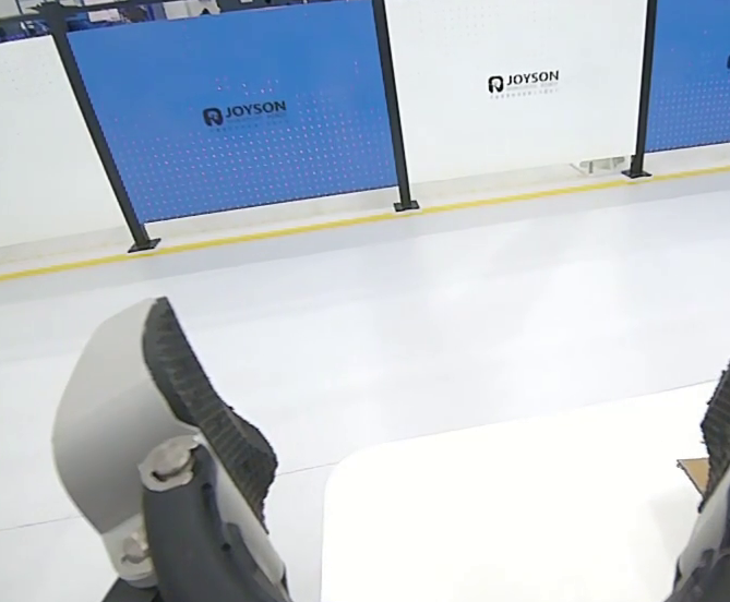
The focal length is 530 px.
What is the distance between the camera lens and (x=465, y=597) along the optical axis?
0.379m

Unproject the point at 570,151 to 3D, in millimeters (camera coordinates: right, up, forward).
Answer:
(1132, 842, 2779)

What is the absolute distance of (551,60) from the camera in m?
2.573

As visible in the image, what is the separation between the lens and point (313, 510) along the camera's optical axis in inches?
50.86

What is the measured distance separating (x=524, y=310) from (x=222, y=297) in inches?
49.13

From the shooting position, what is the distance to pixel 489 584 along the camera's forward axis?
0.382 meters

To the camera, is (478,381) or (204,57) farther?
(204,57)

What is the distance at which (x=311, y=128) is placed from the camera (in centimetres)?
273.0

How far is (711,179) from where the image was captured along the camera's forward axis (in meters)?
2.597

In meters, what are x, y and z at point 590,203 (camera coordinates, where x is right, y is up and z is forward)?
(1.155, 0.509, 2.554)

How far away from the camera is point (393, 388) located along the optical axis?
1.615 meters

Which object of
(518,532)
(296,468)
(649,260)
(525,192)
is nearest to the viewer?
(518,532)

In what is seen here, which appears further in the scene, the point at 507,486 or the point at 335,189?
the point at 335,189

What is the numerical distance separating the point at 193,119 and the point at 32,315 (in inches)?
44.72

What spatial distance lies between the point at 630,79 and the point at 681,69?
304 millimetres

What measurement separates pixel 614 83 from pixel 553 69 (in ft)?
1.180

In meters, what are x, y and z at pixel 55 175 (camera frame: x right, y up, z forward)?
(-1.500, 0.614, 2.822)

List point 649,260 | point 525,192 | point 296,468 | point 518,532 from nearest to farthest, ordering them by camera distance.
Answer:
point 518,532, point 296,468, point 649,260, point 525,192

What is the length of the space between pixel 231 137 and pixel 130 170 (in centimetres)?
52.7

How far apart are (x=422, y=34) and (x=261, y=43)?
0.759 meters

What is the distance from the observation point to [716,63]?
8.400 feet

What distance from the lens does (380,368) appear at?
1720 mm

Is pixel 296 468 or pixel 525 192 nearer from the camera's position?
pixel 296 468
